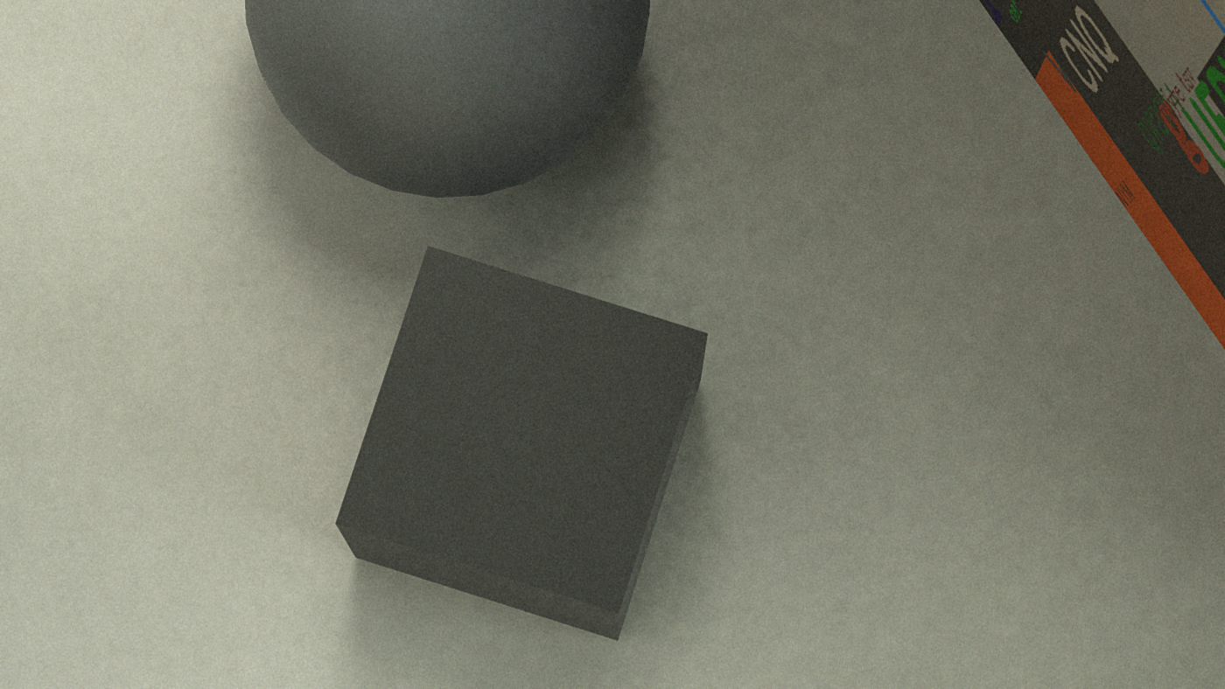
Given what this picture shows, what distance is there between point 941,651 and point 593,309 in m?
0.077

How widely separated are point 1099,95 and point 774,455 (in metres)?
0.070

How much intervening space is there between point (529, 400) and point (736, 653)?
0.190 ft

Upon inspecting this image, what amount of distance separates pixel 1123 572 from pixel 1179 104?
0.080 metres

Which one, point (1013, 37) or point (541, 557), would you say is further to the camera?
point (1013, 37)

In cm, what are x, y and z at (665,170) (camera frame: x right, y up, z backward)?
(0.8, 2.5, -53.3)

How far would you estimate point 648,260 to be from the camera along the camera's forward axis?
531mm

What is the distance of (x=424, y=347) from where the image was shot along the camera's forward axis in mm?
488

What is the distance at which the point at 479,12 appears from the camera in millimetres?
481

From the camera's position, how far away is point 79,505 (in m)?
0.525

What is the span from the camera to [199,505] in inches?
20.66

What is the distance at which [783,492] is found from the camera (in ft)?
1.723

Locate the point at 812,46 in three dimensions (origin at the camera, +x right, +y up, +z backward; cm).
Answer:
(3.0, 4.4, -53.7)

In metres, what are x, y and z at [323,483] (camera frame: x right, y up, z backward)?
(-0.042, -0.020, -0.525)

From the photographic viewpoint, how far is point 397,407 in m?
0.487

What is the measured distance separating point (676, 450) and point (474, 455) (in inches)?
1.65

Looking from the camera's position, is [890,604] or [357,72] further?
[890,604]

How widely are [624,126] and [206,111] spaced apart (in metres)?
0.062

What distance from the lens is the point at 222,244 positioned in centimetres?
53.1

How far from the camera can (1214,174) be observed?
18.87 inches
